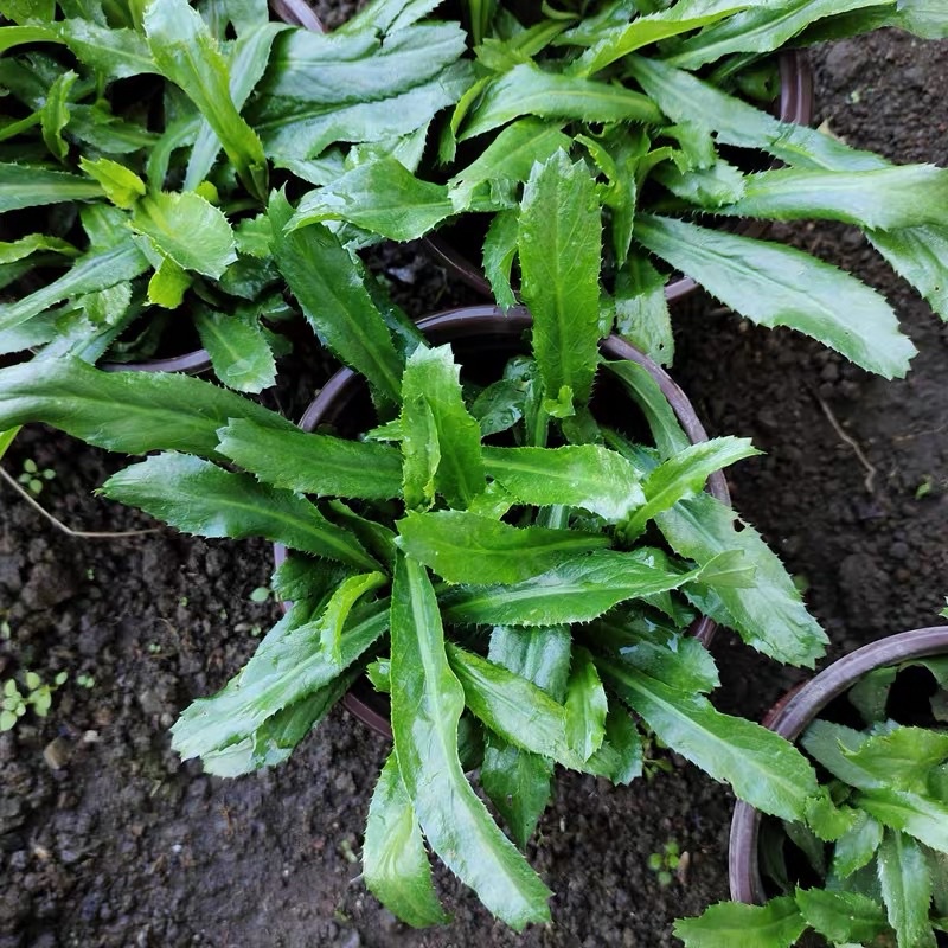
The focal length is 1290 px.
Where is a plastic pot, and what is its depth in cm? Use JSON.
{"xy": [487, 341], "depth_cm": 63.9}
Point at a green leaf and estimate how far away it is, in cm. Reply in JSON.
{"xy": [441, 763], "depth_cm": 53.8}
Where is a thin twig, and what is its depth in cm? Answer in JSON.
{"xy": [852, 444], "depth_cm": 73.0}
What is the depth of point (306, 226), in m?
0.575
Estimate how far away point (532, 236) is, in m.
0.551
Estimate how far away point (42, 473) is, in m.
0.692
